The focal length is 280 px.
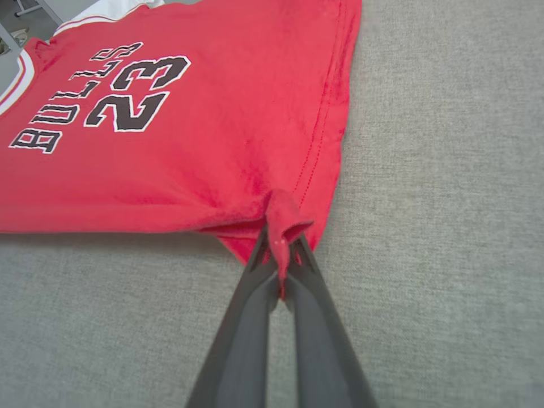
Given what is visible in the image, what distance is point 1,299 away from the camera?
188 mm

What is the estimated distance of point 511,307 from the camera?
114 mm

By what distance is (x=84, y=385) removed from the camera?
0.491 feet

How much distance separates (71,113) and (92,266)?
6.24 inches

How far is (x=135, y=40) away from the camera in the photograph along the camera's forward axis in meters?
0.292

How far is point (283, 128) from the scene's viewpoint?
0.566ft

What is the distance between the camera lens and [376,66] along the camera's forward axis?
0.615 feet

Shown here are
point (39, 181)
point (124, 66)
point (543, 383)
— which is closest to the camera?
point (543, 383)

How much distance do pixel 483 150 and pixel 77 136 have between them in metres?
0.286

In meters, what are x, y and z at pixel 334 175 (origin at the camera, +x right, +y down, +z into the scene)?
(0.034, -0.015, 0.151)

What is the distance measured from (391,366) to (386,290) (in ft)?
0.102

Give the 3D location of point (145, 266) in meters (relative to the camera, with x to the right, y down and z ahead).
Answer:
(-0.076, 0.037, 0.165)

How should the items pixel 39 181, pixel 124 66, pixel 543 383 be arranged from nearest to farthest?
pixel 543 383 → pixel 39 181 → pixel 124 66

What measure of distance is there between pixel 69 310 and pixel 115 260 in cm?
4.1

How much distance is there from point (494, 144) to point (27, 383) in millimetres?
303

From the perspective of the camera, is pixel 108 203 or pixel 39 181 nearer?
pixel 108 203

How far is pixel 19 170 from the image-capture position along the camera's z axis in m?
0.219

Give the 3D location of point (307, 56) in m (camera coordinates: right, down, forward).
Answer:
(0.026, -0.108, 0.202)

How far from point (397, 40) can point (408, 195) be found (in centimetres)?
12.6

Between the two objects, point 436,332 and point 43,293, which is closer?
point 436,332

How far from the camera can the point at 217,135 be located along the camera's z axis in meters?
0.184

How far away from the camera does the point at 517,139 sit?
143 mm

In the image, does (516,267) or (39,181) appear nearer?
(516,267)
